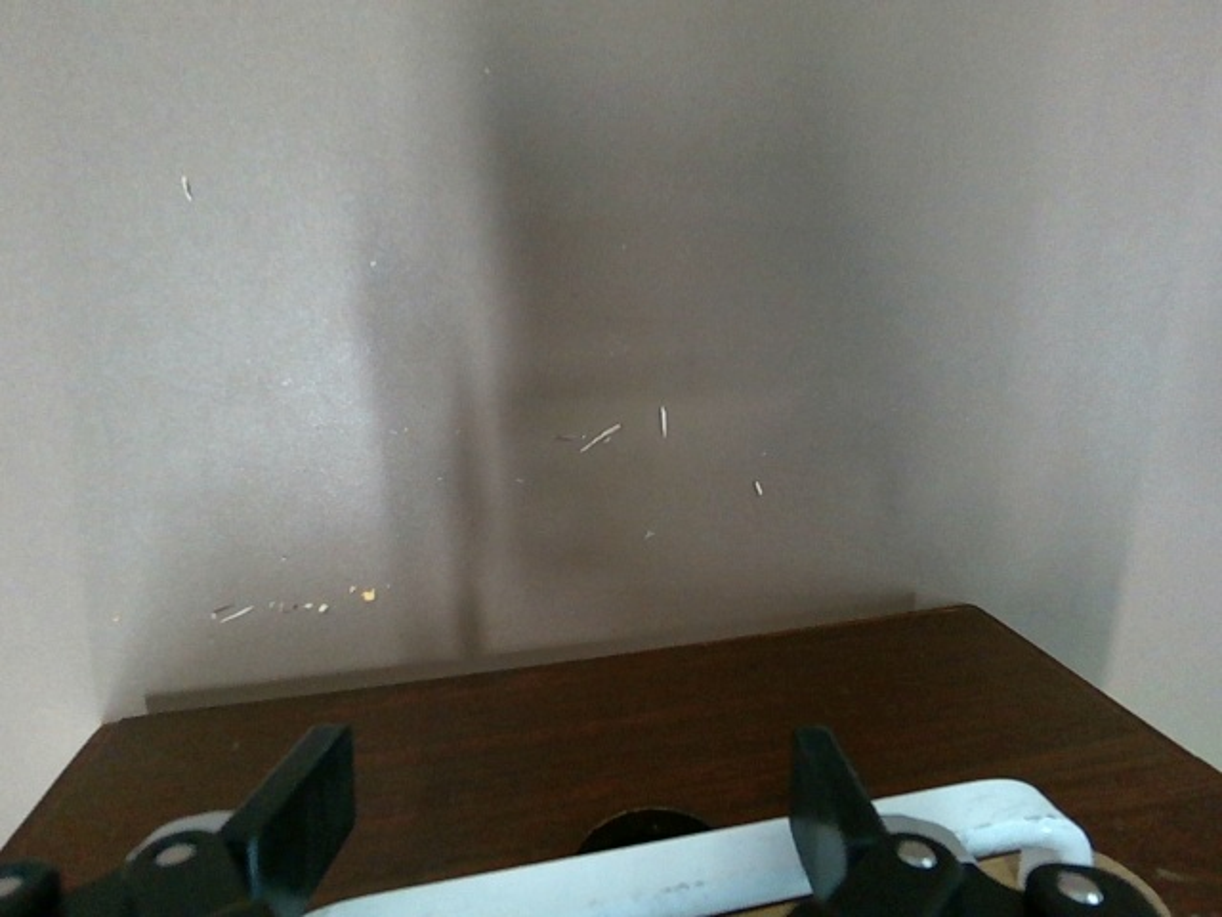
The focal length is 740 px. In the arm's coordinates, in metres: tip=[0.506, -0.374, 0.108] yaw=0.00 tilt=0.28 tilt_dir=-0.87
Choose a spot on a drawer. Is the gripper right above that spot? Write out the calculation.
Drawer: at (571, 755)
Spot straight below the gripper: (530, 544)
Error right in the picture: about 0.005 m
Error up in the picture: about -0.041 m
Picture right, in the arm's axes = (cos(yaw), sin(yaw)) = (cos(0.00), sin(0.00)) = (1.000, 0.000)
Picture up, in the arm's axes = (-sin(yaw), cos(yaw)) = (0.000, 1.000)
Move = error right * picture right + error up * picture up = 0.005 * (1.000, 0.000) + (-0.041) * (0.000, 1.000) = (0.005, -0.041) m
New position = tip + move = (0.506, -0.374) + (0.005, -0.041) = (0.511, -0.415) m
Distance to move = sqrt(0.005^2 + (-0.041)^2) = 0.041 m
Lined up (within 0.02 m)? 0.041 >= 0.02, so no
